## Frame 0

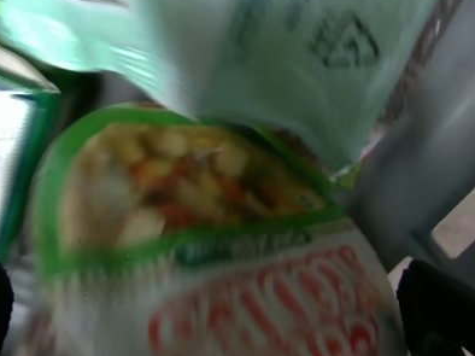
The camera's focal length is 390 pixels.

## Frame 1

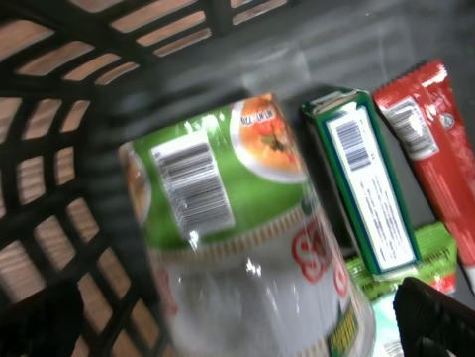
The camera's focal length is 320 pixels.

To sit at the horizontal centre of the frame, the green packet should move left.
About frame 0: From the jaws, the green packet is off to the left as seen in the photo.
